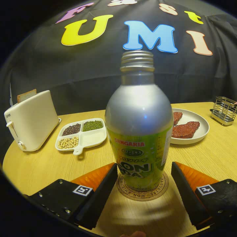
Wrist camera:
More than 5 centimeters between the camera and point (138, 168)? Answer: Yes.
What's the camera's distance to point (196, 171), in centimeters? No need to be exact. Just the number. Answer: 8
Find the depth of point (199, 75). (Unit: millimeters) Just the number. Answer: 498
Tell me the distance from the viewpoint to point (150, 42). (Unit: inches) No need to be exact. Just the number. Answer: 17
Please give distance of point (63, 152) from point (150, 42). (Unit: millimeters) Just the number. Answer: 692
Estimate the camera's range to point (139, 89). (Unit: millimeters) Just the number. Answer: 72
